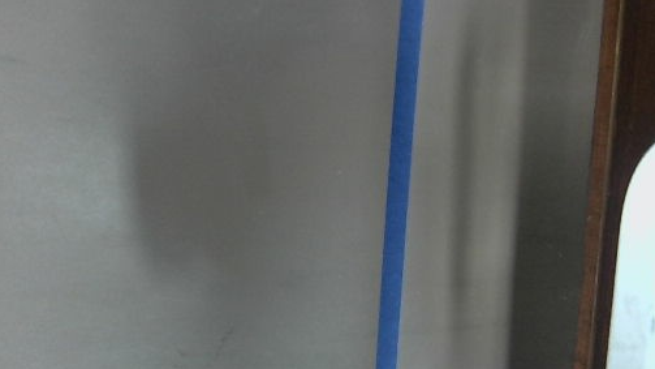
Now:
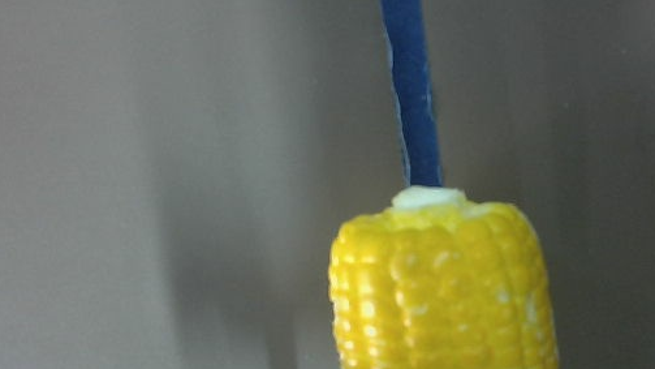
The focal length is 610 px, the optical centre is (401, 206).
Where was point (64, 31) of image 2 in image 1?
out of view
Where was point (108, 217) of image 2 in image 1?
out of view
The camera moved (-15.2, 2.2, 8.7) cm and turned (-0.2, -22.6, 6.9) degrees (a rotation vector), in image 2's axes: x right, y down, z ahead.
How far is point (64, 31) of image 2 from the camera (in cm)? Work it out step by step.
In image 1: out of view, so can't triangulate
Depth by eye ~ 17.5 cm
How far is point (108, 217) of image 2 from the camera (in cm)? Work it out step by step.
In image 1: out of view, so can't triangulate
Depth by eye ~ 18.5 cm
